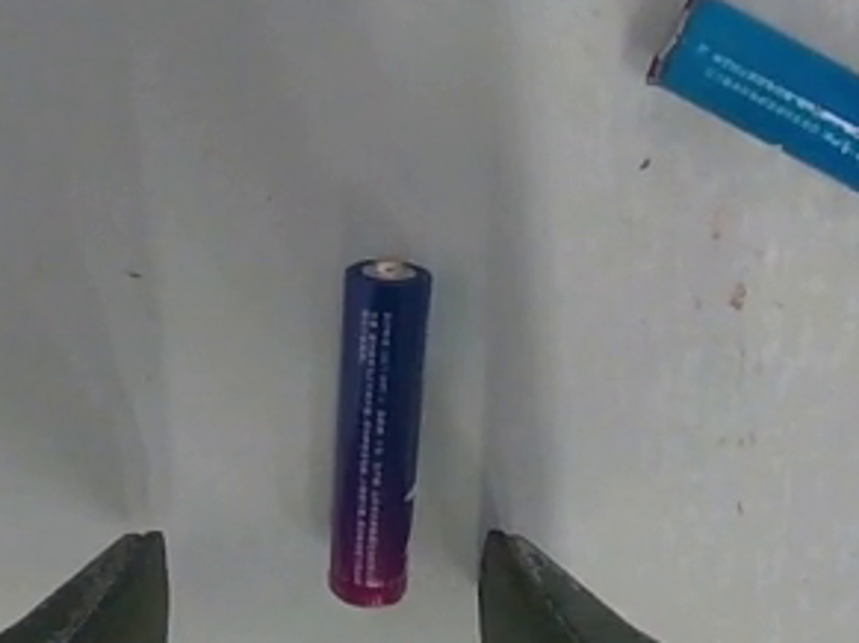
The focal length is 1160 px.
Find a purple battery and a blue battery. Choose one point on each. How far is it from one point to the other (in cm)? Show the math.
Purple battery: at (388, 293), depth ≈ 13.2 cm
Blue battery: at (763, 81), depth ≈ 11.7 cm
Gap across the image ≈ 4.2 cm
Depth gap = 13.2 − 11.7 = 1.5 cm
Distance = √(gap across the image² + depth gap²) = √(4.2² + 1.5²) = 4.5 cm
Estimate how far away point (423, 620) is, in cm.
15.7
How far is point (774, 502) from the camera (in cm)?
14.3
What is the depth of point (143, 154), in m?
0.137
